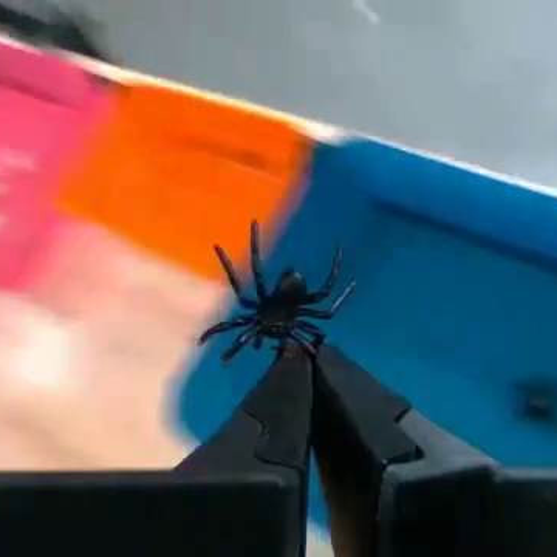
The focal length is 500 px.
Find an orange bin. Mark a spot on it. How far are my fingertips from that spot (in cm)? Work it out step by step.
Where the fingertips would meet: pixel (315, 363), depth ≈ 10.9 cm
Orange bin: pixel (189, 167), depth ≈ 40.1 cm
Ahead = object depth - fingertip depth = 40.1 - 10.9 = 29.2 cm
Right of the fingertips ≈ -7.2 cm
Down from the fingertips ≈ -10.6 cm
Total distance = √(ahead² + right² + down²) = √(29.2² + (-7.2)² + (-10.6)²) = 31.9 cm
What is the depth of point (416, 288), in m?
0.308
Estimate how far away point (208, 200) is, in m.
0.380
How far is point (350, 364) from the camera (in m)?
0.093
